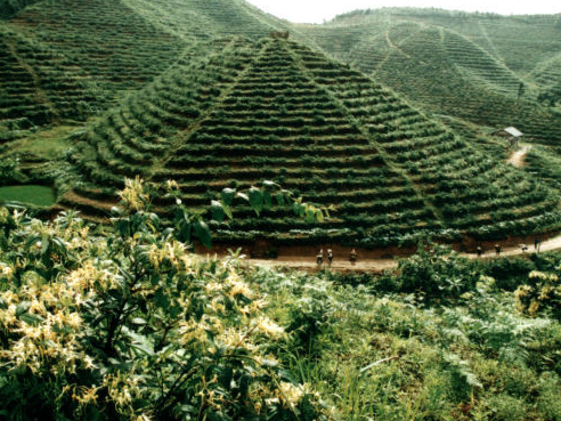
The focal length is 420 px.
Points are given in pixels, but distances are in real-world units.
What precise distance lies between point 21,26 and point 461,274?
52.7 metres

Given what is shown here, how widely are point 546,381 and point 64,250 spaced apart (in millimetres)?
4488

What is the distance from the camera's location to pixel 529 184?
28472 mm

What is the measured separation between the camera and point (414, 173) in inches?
1001

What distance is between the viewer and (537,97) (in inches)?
2403

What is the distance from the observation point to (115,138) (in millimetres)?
26731

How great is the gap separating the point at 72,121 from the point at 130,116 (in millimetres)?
9971

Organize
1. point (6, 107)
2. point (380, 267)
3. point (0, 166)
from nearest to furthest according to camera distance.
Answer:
point (0, 166) → point (380, 267) → point (6, 107)

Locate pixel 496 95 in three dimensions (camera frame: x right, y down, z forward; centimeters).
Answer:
(2907, -1559, 5721)

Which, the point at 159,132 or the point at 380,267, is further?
the point at 159,132

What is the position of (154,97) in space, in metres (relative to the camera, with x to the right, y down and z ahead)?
(-9.12, -8.16, 29.91)

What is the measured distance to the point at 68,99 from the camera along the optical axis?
37.5 m

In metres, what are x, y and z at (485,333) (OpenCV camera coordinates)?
(2.52, 1.51, 5.31)

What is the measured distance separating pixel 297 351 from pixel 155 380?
1.78 m

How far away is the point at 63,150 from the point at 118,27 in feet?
103

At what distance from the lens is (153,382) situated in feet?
8.18

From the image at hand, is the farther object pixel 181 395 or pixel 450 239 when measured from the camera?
pixel 450 239

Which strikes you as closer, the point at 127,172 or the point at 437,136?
the point at 127,172

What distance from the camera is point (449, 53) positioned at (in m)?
69.2

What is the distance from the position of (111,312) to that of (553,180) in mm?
40872

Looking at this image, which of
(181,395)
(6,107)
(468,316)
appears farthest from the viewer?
(6,107)

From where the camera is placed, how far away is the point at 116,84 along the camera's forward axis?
138 feet

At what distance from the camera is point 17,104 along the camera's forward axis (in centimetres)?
3450
